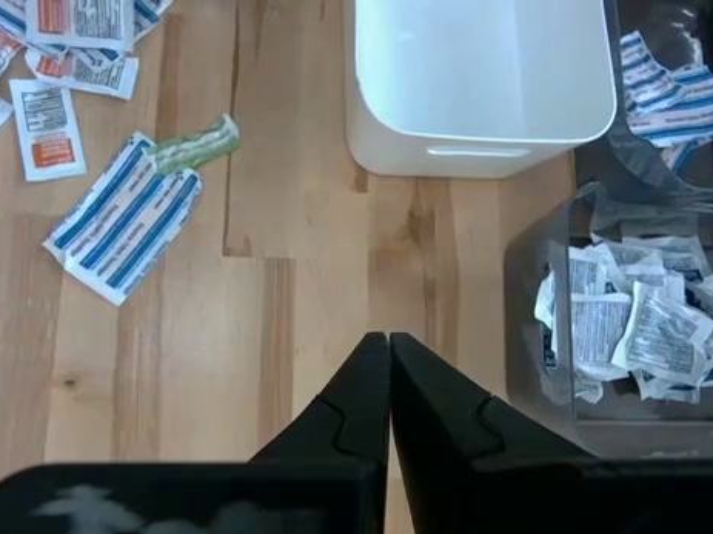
<question>If the gripper ignored the item closer to the image's top edge, which of the white packet at x=51, y=146 or the blue-striped bandage packet at x=110, y=240 would it pick?</question>
<answer>the blue-striped bandage packet</answer>
<question>If this picture were projected onto a translucent screen, which side would the blue-striped bandage packet at x=110, y=240 be on for someone watching from behind it: left or right?</question>
<answer>right</answer>
